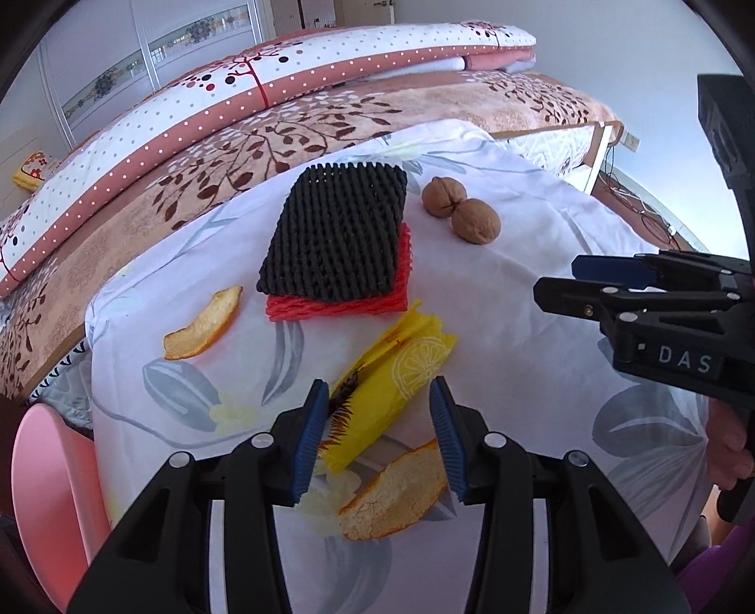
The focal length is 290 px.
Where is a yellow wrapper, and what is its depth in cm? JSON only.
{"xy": [410, 353], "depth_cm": 13.5}
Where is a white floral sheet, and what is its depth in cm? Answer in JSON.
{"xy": [538, 374], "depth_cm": 14.3}
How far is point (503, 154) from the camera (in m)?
0.278
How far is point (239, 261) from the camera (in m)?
0.207
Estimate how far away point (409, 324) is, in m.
0.148
